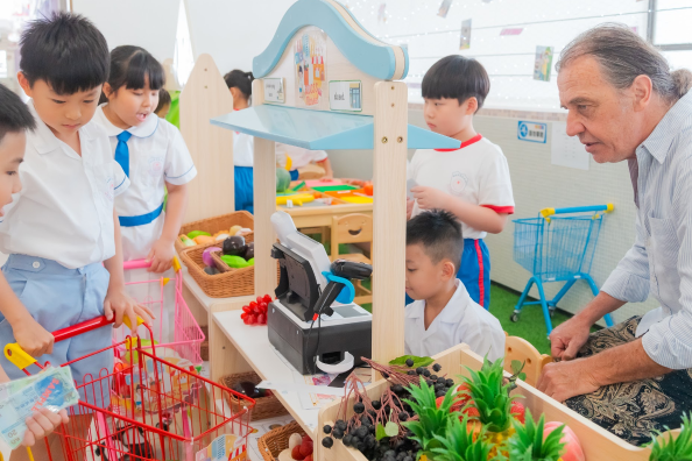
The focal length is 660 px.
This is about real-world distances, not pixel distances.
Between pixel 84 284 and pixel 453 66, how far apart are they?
5.14 feet

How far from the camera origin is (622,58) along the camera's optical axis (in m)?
1.56

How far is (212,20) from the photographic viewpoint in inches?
249

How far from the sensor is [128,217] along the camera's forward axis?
2.85m

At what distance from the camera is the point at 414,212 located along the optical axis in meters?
2.82

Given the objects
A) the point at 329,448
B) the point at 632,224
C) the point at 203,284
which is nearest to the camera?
the point at 329,448

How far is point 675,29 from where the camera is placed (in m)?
4.39

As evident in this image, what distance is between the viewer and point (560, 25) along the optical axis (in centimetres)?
487

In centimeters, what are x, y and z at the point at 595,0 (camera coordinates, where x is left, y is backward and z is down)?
(-173, -446, -159)

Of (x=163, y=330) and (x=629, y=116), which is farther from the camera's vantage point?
(x=163, y=330)

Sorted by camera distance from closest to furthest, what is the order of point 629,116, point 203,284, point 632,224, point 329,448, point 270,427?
point 329,448 < point 629,116 < point 270,427 < point 203,284 < point 632,224

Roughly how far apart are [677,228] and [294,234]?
3.29 feet

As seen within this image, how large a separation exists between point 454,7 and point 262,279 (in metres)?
4.28

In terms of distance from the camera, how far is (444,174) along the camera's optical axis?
2.68 metres

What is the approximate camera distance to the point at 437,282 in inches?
84.9

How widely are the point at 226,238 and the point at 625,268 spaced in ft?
5.79

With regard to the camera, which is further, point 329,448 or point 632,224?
point 632,224

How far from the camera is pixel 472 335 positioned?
2.13m

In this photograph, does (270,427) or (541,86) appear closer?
(270,427)

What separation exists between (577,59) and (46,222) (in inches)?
58.8

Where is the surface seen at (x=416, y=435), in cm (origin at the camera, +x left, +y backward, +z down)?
(-13, -118, 37)

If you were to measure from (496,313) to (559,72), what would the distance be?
10.0 feet

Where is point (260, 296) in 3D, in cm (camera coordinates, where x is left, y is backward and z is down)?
(29, -228, 23)
